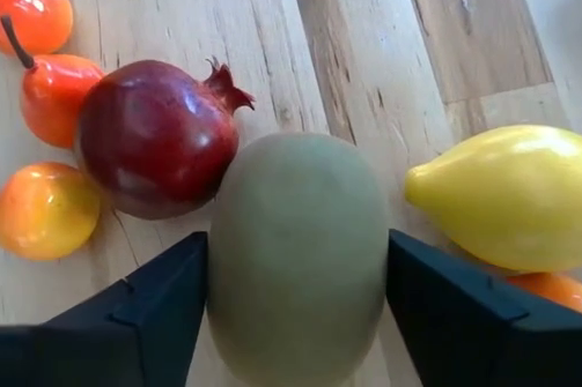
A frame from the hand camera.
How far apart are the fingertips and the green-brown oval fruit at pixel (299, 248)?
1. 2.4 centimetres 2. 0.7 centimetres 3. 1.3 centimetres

1.

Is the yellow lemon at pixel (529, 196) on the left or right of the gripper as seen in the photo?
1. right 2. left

1.

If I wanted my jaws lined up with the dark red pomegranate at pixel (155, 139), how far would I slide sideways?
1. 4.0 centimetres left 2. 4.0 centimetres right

1.

